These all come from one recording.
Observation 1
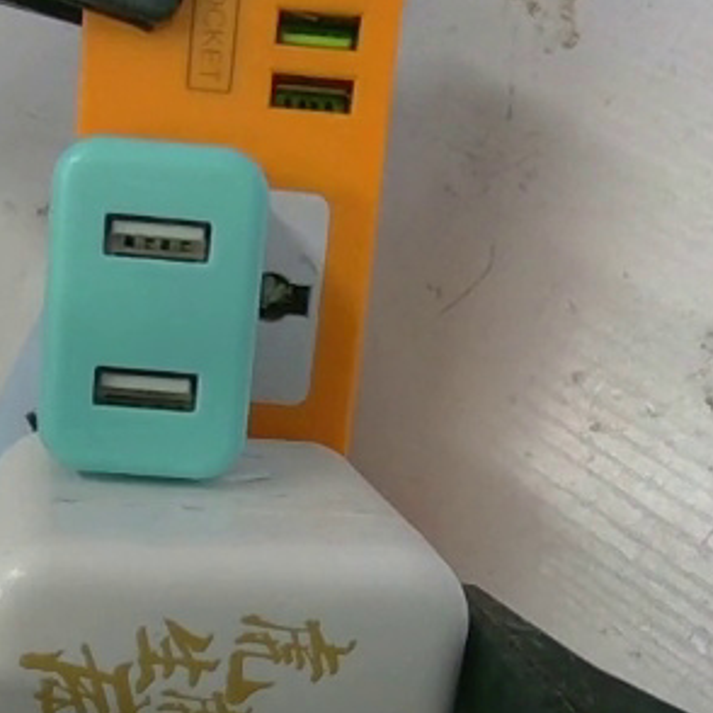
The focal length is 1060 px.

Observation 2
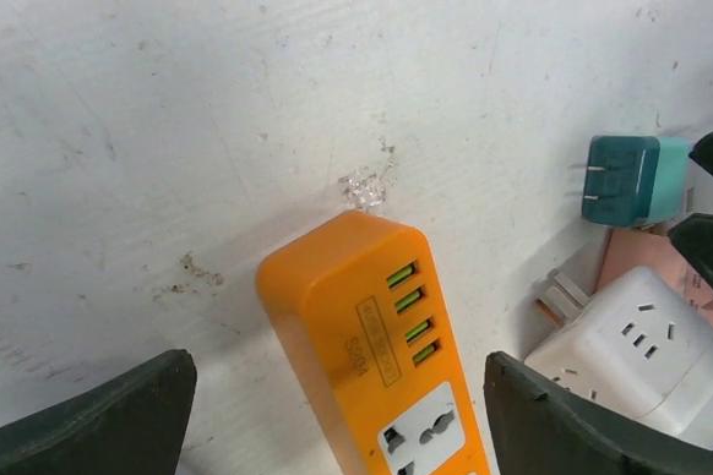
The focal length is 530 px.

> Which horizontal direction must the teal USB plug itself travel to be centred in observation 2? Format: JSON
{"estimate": "left"}
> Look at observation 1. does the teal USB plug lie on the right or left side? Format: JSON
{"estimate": "left"}
